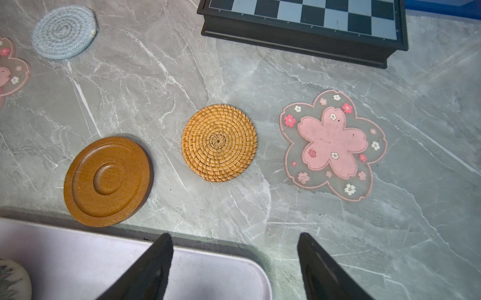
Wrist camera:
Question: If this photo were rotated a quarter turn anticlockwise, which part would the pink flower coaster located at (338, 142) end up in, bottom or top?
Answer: top

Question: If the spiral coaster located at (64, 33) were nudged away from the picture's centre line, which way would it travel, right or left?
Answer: left

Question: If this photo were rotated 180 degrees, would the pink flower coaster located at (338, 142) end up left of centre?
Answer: yes

